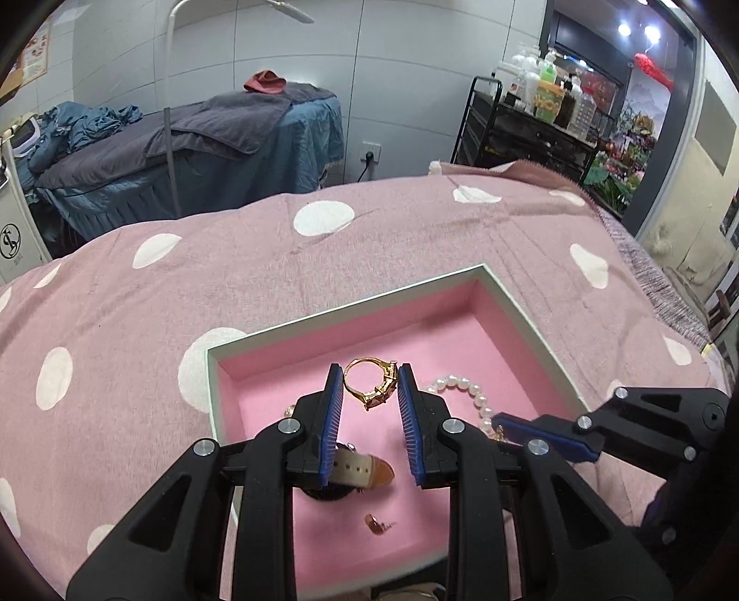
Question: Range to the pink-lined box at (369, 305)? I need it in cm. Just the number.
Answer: 17.8

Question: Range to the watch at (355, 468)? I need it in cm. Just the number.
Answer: 11.1

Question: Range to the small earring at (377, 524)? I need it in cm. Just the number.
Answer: 12.5

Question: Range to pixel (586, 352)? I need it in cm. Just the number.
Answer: 19.6

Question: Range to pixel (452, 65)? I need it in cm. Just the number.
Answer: 82.7

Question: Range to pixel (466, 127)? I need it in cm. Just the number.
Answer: 90.0

